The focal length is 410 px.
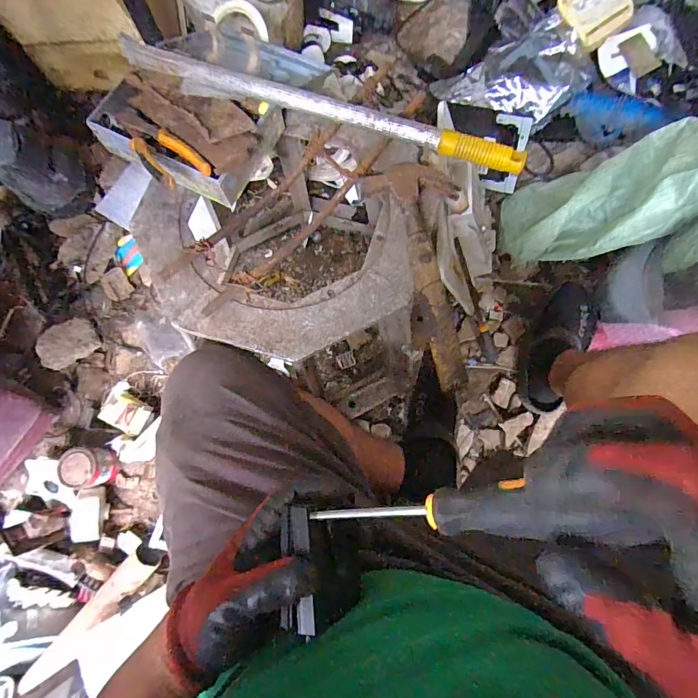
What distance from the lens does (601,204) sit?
78.7cm

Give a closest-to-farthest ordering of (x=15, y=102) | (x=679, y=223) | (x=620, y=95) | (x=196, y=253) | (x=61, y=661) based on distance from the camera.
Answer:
(x=196, y=253) < (x=61, y=661) < (x=679, y=223) < (x=620, y=95) < (x=15, y=102)

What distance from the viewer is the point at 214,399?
45.5cm

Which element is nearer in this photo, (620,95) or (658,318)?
(658,318)

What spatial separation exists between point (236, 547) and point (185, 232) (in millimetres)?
425

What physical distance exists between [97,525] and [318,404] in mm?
504

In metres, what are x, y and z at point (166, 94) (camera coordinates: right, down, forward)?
(-0.241, -0.336, 0.543)

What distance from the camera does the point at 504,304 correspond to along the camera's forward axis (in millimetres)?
889

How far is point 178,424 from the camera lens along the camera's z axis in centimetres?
44.7

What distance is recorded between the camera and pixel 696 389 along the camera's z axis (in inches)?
13.76

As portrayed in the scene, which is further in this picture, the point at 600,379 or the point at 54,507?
the point at 54,507

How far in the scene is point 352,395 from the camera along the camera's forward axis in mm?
825

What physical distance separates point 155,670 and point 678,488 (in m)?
0.34

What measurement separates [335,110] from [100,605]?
805 mm

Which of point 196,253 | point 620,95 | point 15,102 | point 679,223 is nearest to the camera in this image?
point 196,253

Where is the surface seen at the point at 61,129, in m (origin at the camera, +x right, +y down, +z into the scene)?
(-0.738, -0.563, 1.057)

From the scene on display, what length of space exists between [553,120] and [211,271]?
2.798 feet

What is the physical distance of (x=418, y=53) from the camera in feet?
3.55

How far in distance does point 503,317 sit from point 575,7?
64.7 centimetres

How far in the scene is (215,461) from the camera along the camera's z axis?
1.381 ft

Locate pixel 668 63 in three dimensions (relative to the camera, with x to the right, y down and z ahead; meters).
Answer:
(0.661, -0.592, 0.851)

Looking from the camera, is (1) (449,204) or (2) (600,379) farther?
(1) (449,204)

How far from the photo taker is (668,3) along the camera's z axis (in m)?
0.87
